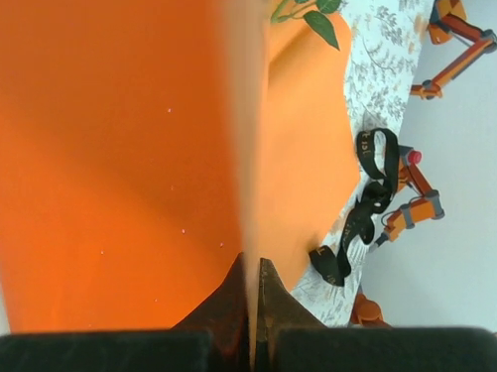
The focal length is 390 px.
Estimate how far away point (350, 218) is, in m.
0.597
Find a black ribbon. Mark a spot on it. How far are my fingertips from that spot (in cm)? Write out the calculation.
Where the fingertips would meet: at (255, 263), depth ~ 14.9 cm
Black ribbon: at (333, 268), depth ~ 53.1 cm
Ahead = object depth - fingertip depth = 53.1 - 14.9 = 38.2 cm
Right of the fingertips ~ 11.0 cm
Down from the fingertips ~ 5.5 cm
Distance = sqrt(ahead**2 + right**2 + down**2) = sqrt(38.2**2 + 11.0**2 + 5.5**2) = 40.1 cm
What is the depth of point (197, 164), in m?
0.299
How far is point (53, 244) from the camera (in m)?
0.241
